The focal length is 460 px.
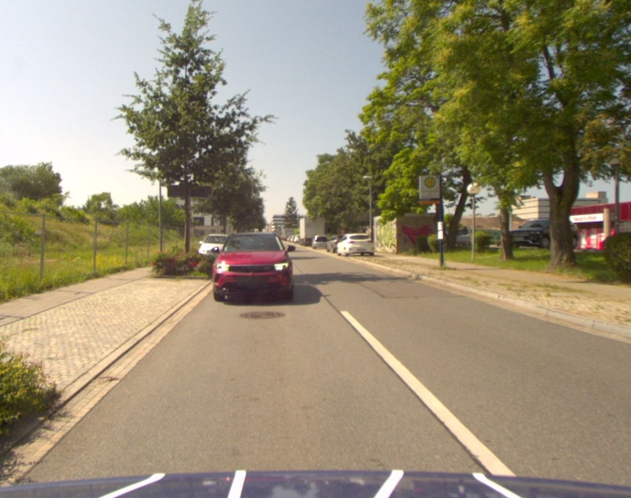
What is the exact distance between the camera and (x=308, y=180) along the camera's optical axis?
196 ft

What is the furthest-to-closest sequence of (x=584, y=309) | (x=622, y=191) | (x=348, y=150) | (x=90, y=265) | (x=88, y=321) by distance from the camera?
(x=348, y=150)
(x=90, y=265)
(x=622, y=191)
(x=584, y=309)
(x=88, y=321)

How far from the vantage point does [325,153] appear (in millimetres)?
58632

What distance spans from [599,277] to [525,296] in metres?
3.93

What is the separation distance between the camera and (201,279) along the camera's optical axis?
15651 millimetres

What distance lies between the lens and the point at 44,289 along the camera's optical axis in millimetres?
10790

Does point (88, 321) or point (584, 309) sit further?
point (584, 309)

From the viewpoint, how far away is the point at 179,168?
1489 centimetres

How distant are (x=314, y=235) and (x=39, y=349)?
5299 centimetres

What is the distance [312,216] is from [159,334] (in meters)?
51.2

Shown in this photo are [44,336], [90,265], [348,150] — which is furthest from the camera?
[348,150]

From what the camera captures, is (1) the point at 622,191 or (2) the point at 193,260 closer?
(1) the point at 622,191

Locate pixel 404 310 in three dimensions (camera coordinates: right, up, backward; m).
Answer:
(1.71, -1.25, -9.97)

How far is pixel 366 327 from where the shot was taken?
8.31 meters

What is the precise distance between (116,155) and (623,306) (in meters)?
14.8

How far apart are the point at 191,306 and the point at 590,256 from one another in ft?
53.9

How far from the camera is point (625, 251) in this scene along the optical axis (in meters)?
12.6

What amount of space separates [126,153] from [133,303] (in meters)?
7.51

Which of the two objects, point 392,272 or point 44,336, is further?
point 392,272

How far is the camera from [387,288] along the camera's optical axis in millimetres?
13823

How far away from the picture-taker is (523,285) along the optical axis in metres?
13.7

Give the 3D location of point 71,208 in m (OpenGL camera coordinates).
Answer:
(-38.30, 6.31, -66.81)

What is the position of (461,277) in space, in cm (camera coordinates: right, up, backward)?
(447, -90, -1586)
